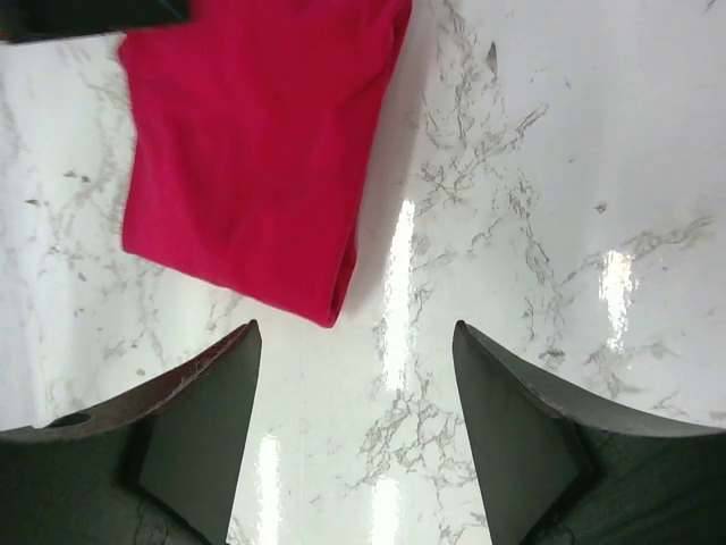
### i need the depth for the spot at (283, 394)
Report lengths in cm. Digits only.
32.7

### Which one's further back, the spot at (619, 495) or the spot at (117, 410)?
spot at (117, 410)

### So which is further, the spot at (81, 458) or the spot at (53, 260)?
spot at (53, 260)

